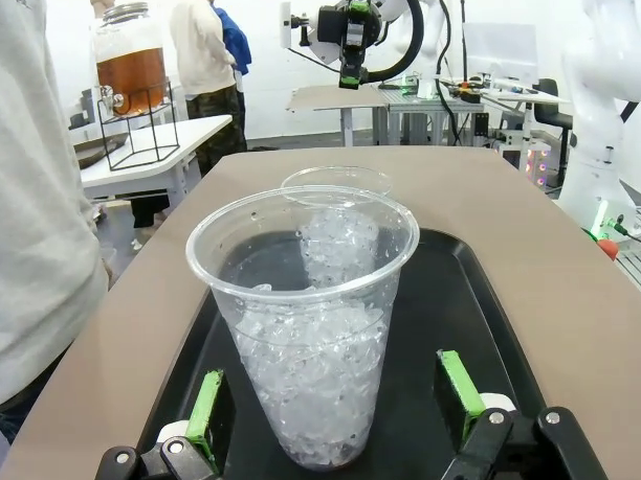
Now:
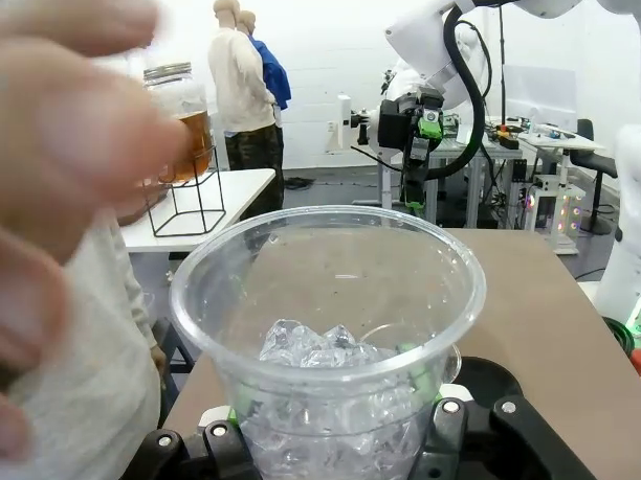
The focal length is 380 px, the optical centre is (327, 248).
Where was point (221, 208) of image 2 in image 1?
[175, 144]
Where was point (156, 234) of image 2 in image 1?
[112, 168]
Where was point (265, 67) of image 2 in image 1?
[225, 32]
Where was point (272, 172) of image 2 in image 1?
[230, 119]
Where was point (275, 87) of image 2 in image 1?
[236, 51]
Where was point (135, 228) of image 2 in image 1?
[93, 167]
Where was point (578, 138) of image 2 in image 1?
[542, 94]
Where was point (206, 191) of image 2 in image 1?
[162, 132]
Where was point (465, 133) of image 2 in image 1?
[425, 88]
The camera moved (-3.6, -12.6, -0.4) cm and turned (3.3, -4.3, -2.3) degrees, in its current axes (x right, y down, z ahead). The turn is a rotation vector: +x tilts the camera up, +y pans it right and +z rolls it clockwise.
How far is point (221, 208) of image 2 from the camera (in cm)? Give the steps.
In image 1: (175, 144)
Lens distortion: too large to triangulate
Depth ~ 92.8 cm
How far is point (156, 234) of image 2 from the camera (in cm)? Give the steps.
In image 1: (112, 168)
Lens distortion: too large to triangulate
Depth ~ 82.9 cm
